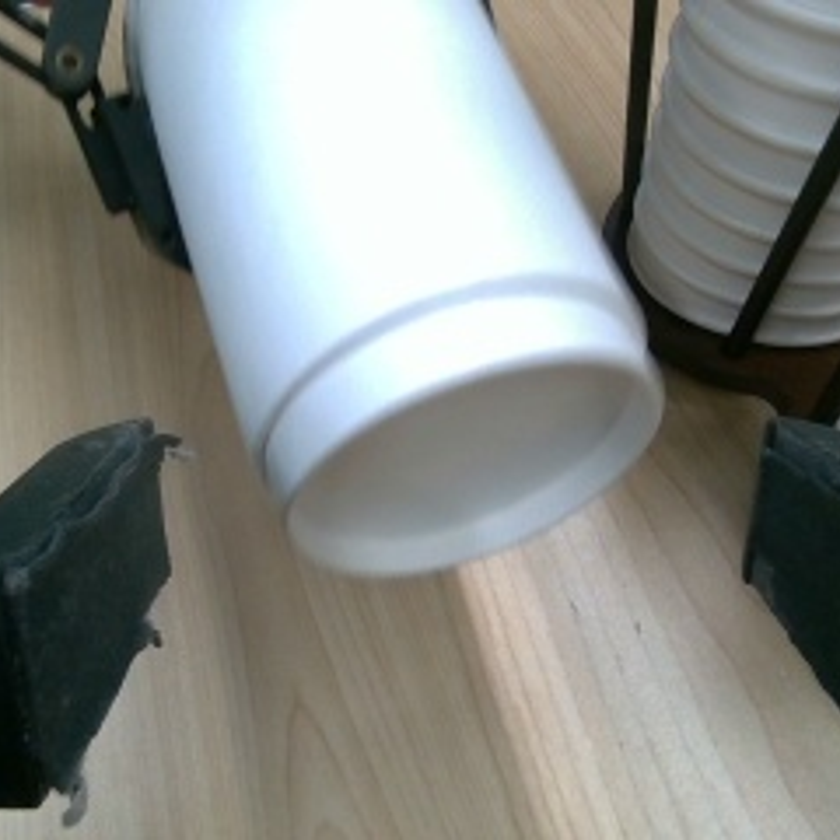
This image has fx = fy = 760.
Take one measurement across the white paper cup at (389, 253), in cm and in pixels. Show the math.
Physical span ≈ 5.6 cm
Edge pixels: (209, 309), (577, 196)
Apparent span = √((577 − 209)² + (309 − 196)²) = 385 px
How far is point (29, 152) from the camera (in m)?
0.345
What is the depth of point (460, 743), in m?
0.194
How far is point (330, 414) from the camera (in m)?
0.095
